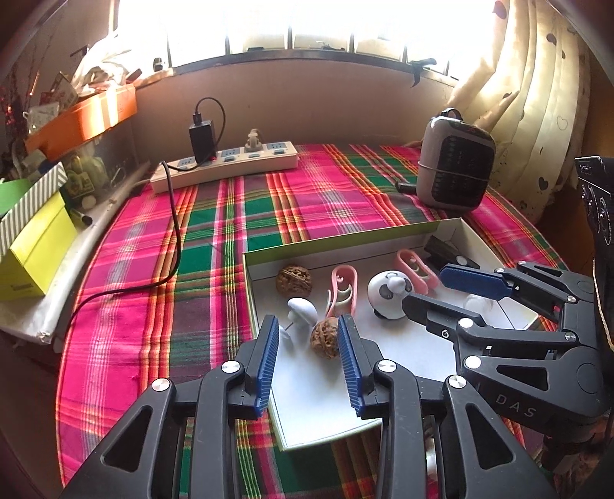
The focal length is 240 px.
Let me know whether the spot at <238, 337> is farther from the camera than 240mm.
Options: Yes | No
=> No
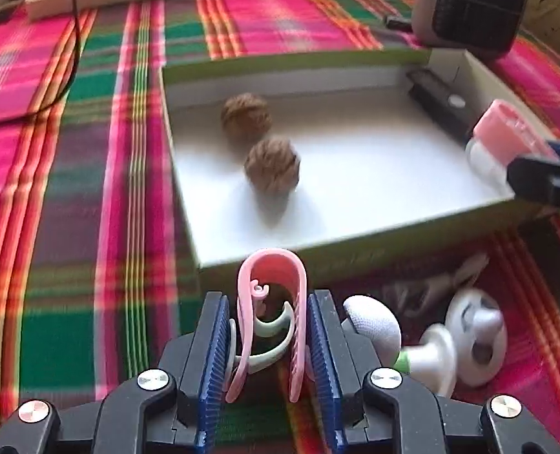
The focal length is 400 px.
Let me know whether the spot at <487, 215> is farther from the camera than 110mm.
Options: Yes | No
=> Yes
